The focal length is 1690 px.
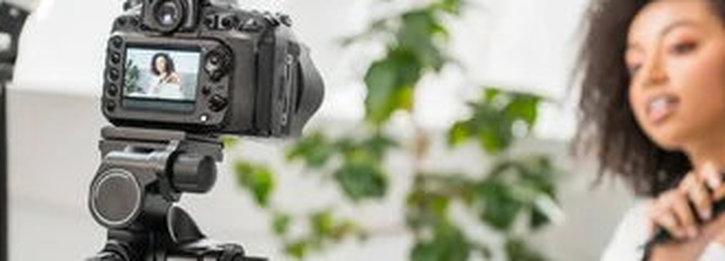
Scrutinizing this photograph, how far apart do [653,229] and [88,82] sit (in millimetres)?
1933

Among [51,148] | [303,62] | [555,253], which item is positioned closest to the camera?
[303,62]

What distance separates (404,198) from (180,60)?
183 centimetres

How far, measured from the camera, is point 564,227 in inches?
121

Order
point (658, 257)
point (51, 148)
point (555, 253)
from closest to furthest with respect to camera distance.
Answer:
point (658, 257)
point (555, 253)
point (51, 148)

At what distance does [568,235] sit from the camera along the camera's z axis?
3.07 meters

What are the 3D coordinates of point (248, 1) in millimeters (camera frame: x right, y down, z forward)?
(-246, -279, 3657)

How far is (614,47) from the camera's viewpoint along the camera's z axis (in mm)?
2429

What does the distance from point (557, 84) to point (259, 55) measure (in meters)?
1.69

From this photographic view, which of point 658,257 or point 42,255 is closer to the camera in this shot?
point 658,257

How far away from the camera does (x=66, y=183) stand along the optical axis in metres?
3.93

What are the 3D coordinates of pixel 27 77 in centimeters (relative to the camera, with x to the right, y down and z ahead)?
(-80, -13, 406)

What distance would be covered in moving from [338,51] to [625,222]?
1.15m

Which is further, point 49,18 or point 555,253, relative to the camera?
point 49,18

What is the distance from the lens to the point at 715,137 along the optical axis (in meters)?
2.29

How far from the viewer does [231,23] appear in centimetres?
150

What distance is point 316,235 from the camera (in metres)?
3.14

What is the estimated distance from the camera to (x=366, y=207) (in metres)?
3.43

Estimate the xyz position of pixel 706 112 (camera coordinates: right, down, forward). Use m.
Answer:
(0.46, -0.02, 2.28)

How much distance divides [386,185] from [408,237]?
1.51ft

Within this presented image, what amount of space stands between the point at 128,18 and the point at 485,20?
5.91 feet

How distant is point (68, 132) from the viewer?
3918 millimetres

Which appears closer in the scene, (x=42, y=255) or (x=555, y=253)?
(x=555, y=253)
